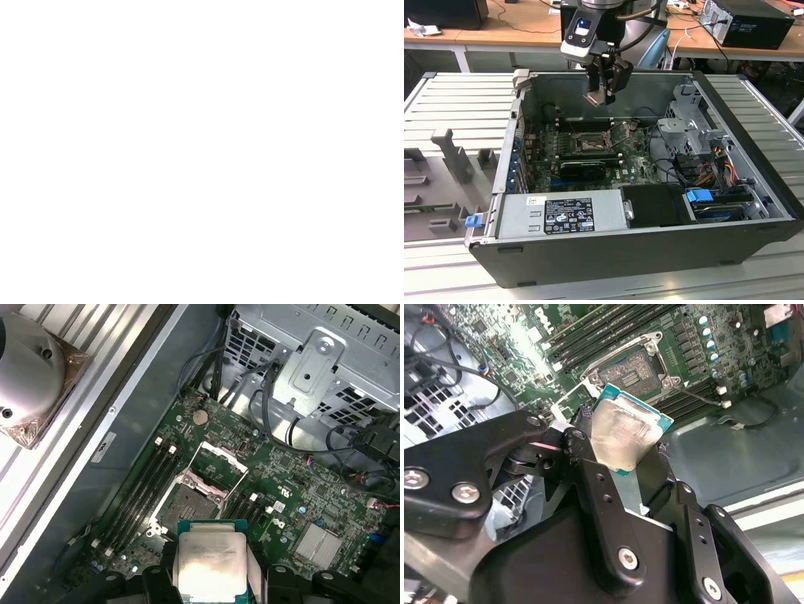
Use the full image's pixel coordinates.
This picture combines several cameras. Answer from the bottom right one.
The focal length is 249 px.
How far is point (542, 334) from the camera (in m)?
0.27
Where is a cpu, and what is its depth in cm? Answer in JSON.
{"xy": [624, 433], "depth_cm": 14.5}
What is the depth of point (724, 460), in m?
0.26
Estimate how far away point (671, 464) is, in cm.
28.9
